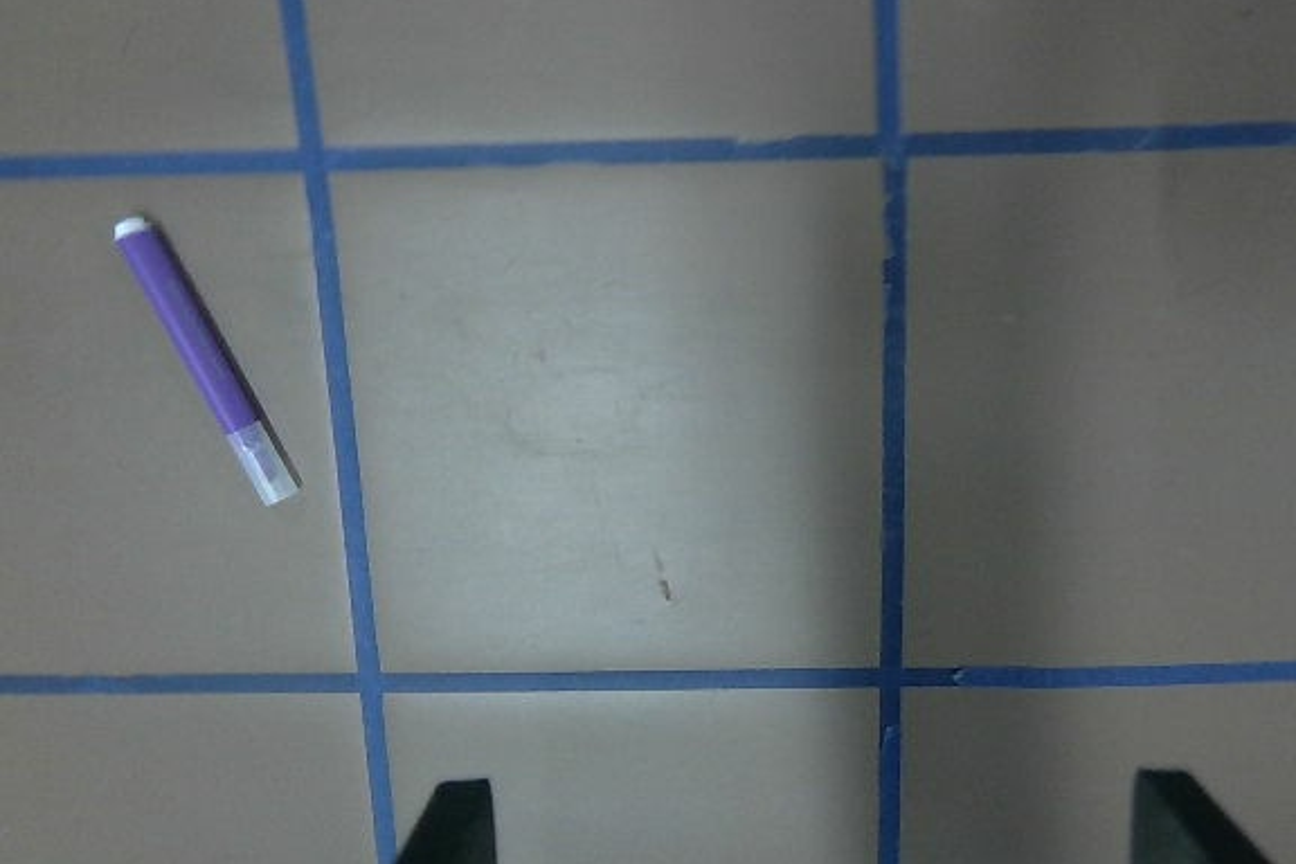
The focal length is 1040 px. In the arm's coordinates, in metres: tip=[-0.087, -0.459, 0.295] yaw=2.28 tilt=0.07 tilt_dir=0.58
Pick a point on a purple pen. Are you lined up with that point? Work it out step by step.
Purple pen: at (138, 237)
Spot straight below the gripper: (764, 430)
Error right in the image ≈ -0.261 m
Error up in the image ≈ 0.090 m
Image right, in the arm's axes = (cos(yaw), sin(yaw)) = (cos(2.28), sin(2.28)) = (-0.651, 0.759)
Image up, in the arm's axes = (-sin(yaw), cos(yaw)) = (-0.759, -0.651)
Move = error right × image right + error up × image up = -0.261 × (-0.651, 0.759) + 0.090 × (-0.759, -0.651) = (0.102, -0.257) m
Target = tip + move = (-0.087, -0.459) + (0.102, -0.257) = (0.015, -0.716) m
Length of the move = √(0.102² + (-0.257)²) = 0.277 m
Lined up (within 0.02 m)? 0.277 ≥ 0.02, so no
